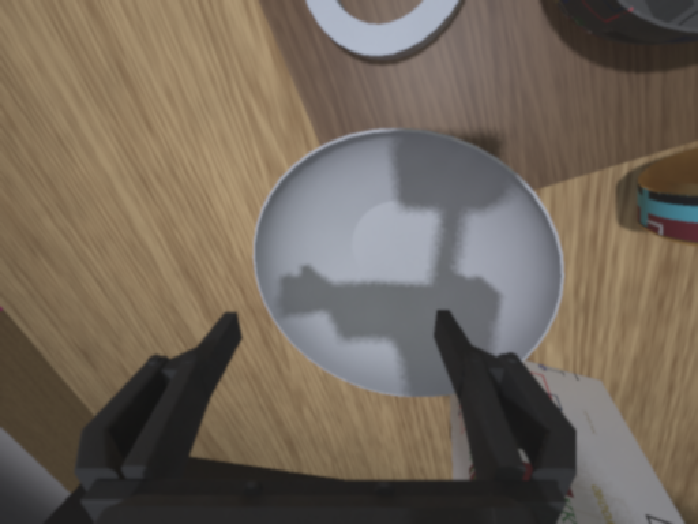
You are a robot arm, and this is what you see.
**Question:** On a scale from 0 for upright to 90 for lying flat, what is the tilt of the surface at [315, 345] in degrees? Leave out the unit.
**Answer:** 10

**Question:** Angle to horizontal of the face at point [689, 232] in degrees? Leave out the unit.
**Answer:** 56

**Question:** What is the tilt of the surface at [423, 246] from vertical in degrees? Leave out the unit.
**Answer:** 90

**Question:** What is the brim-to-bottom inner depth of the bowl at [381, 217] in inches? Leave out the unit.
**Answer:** 2.9

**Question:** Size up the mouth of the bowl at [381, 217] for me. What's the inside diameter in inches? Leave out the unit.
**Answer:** 8.3

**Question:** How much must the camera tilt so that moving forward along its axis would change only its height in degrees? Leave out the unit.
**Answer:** 31

